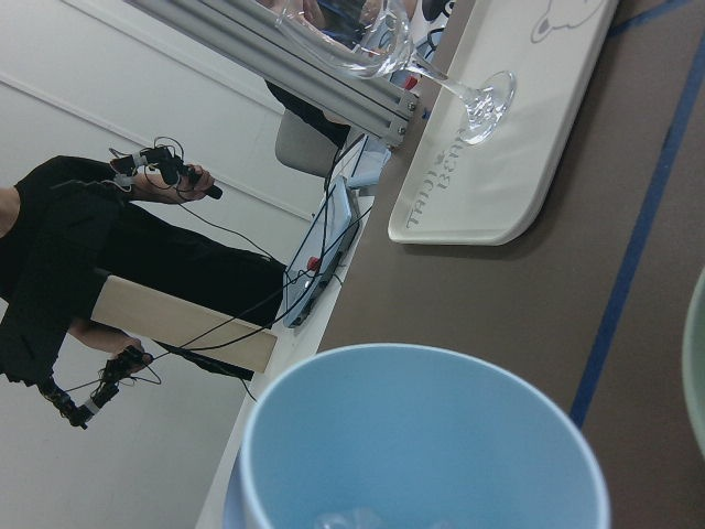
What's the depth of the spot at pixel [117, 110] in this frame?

The spot at pixel [117, 110] appears at a camera distance of 2227 mm.

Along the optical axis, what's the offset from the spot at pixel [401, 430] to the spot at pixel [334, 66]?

The additional distance from the camera to the spot at pixel [334, 66], beyond the spot at pixel [401, 430], is 242 mm.

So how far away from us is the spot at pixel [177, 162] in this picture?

In camera coordinates, the spot at pixel [177, 162] has a depth of 1184 mm.

